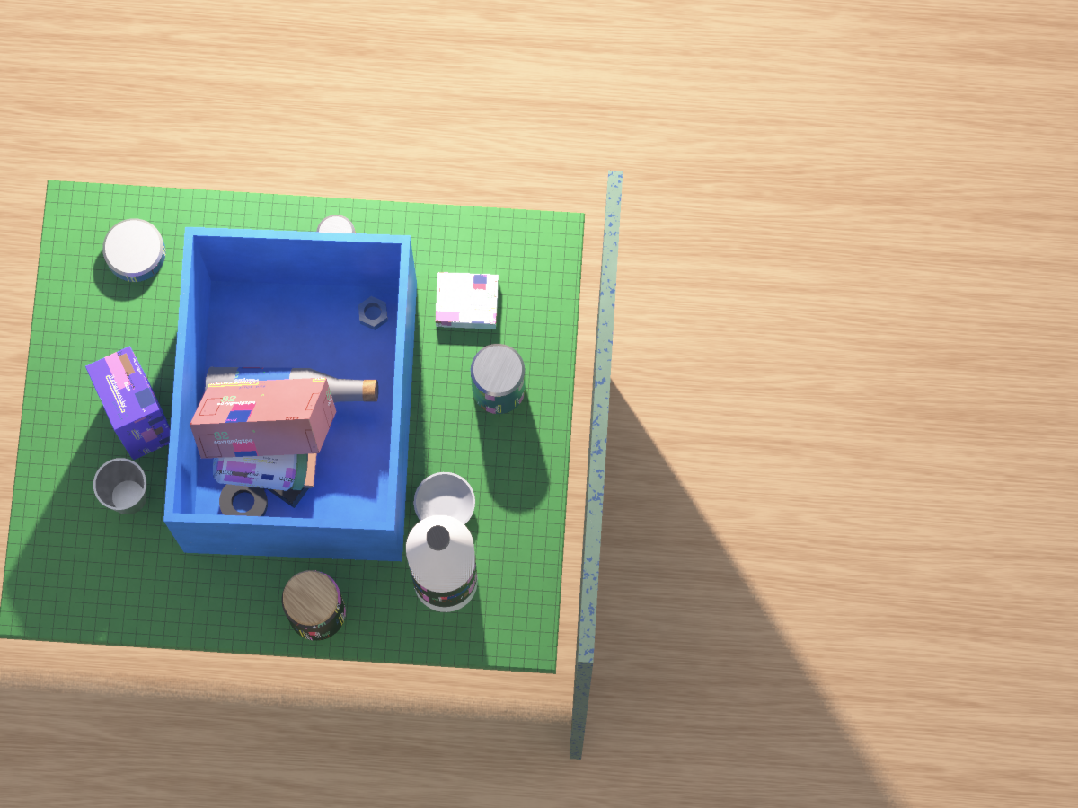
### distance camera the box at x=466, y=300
About 3.99 m

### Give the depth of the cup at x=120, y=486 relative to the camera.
About 3.95 m

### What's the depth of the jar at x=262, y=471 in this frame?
About 3.82 m

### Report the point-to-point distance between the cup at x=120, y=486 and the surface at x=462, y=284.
About 0.55 m

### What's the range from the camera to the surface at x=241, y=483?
About 3.83 m

